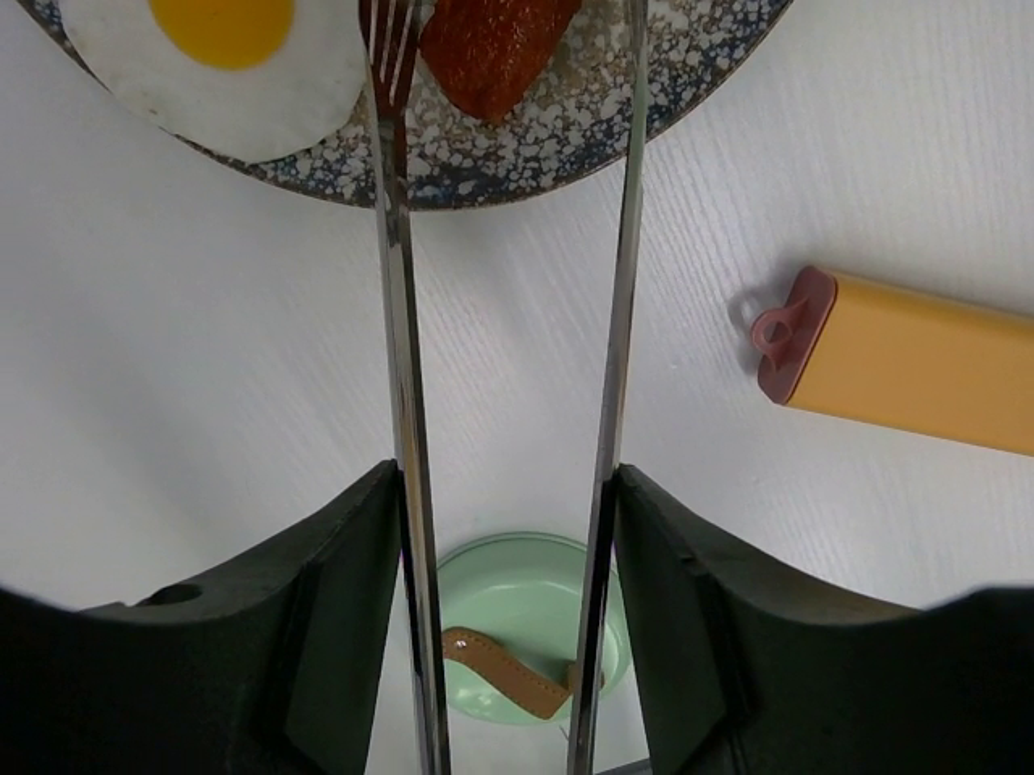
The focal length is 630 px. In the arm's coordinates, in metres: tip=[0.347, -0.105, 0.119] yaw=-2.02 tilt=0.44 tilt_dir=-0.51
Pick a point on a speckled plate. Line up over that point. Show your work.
Speckled plate: pixel (569, 129)
Going straight down, the gripper lands at: (507, 330)
Gap right in the picture ≈ 0.019 m
Gap up in the picture ≈ 0.074 m
Picture right, in the arm's axes = (cos(yaw), sin(yaw)) = (cos(-2.02), sin(-2.02)) = (-0.434, -0.901)
Picture up, in the arm's axes = (-sin(yaw), cos(yaw)) = (0.901, -0.434)
Move = gap right · picture right + gap up · picture up = 0.019 · (-0.434, -0.901) + 0.074 · (0.901, -0.434) = (0.058, -0.049) m
Goal = tip + move = (0.347, -0.105) + (0.058, -0.049) = (0.405, -0.154) m
Length of the move = √(0.058² + (-0.049)²) = 0.076 m
Already lined up (within 0.02 m)? 0.076 ≥ 0.02, so no
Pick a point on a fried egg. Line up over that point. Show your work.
Fried egg: pixel (252, 79)
Going straight down, the gripper lands at: (507, 330)
Gap right in the picture ≈ -0.077 m
Gap up in the picture ≈ 0.087 m
Picture right, in the arm's axes = (cos(yaw), sin(yaw)) = (cos(-2.02), sin(-2.02)) = (-0.434, -0.901)
Picture up, in the arm's axes = (-sin(yaw), cos(yaw)) = (0.901, -0.434)
Move = gap right · picture right + gap up · picture up = -0.077 · (-0.434, -0.901) + 0.087 · (0.901, -0.434) = (0.112, 0.032) m
Goal = tip + move = (0.347, -0.105) + (0.112, 0.032) = (0.459, -0.073) m
Length of the move = √(0.112² + 0.032²) = 0.116 m
Already lined up (within 0.02 m)? 0.116 ≥ 0.02, so no
